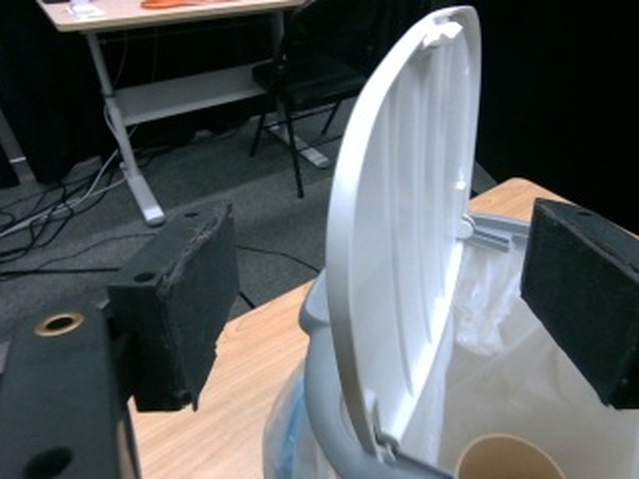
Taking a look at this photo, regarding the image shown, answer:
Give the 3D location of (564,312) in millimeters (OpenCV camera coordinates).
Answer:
(52, 15, 88)

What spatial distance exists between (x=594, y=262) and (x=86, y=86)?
219.0 cm

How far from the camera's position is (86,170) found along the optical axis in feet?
6.644

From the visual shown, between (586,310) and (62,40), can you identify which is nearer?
(586,310)

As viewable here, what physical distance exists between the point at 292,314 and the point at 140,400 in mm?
447

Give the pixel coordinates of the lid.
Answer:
(398, 230)

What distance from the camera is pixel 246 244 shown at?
5.324 ft

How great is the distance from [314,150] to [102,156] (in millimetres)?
983

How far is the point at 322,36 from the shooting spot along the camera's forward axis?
1.759m

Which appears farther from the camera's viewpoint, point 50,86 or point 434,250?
point 50,86

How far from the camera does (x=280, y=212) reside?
1771 millimetres

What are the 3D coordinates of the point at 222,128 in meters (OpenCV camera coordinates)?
(-0.497, -0.575, 2.290)

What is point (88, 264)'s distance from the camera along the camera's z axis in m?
1.562

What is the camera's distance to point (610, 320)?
7.4cm

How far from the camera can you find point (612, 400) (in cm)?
7.5

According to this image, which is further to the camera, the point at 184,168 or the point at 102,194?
the point at 184,168

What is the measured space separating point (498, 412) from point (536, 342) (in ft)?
0.225

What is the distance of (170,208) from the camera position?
5.907ft
